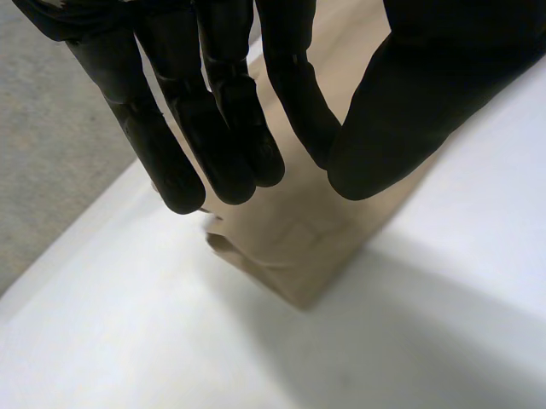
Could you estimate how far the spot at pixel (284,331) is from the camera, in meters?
Maybe 0.224 m.
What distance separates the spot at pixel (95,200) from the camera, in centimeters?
Maybe 60.9 cm.
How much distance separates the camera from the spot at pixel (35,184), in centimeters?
Somewhere near 55.8 cm.
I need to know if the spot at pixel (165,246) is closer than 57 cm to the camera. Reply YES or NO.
YES.
